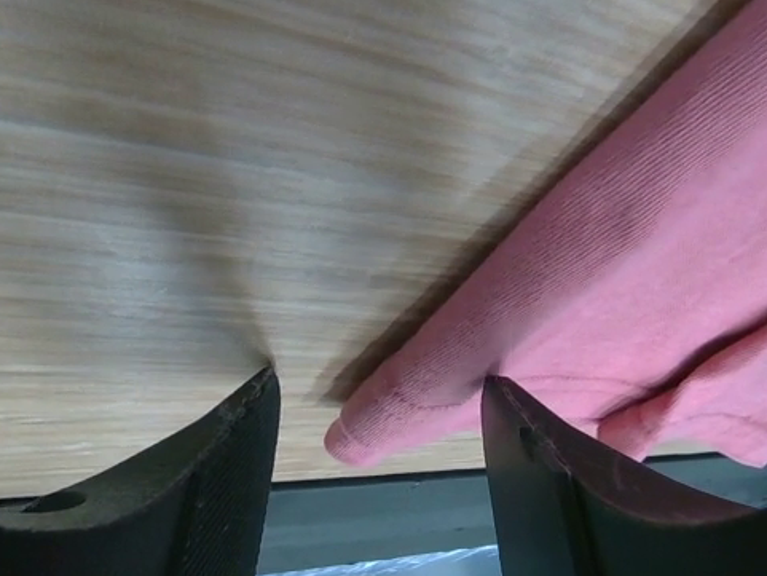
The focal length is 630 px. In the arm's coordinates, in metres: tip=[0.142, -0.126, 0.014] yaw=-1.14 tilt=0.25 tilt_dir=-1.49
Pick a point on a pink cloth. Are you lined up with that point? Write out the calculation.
Pink cloth: at (704, 288)
Where the gripper would land: (384, 383)
Offset right in the picture ≈ 0.081 m
Offset up in the picture ≈ 0.011 m
Picture right, in the arm's axes = (cos(yaw), sin(yaw)) = (cos(-1.14), sin(-1.14)) = (0.418, -0.909)
Picture up, in the arm's axes = (-sin(yaw), cos(yaw)) = (0.909, 0.418)
Move = offset right × picture right + offset up × picture up = 0.081 × (0.418, -0.909) + 0.011 × (0.909, 0.418) = (0.044, -0.069) m
Target = tip + move = (0.142, -0.126) + (0.044, -0.069) = (0.186, -0.195) m
Length of the move = √(0.044² + (-0.069)²) = 0.082 m
Lined up (within 0.02 m)? 0.082 ≥ 0.02, so no
